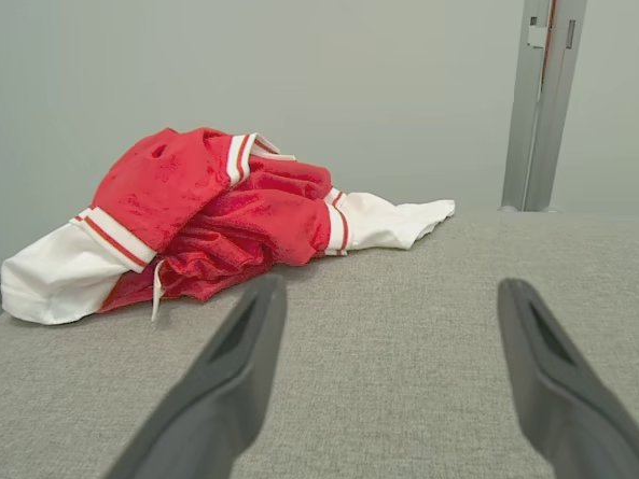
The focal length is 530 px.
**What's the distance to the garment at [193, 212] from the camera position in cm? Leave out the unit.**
34

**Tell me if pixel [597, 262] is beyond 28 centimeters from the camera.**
yes

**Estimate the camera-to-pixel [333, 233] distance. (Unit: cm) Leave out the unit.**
39

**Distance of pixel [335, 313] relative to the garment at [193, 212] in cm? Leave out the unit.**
11

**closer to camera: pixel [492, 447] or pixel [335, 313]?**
pixel [492, 447]

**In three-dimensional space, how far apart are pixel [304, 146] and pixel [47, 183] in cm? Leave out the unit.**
44

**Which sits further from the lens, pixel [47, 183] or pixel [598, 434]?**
pixel [47, 183]

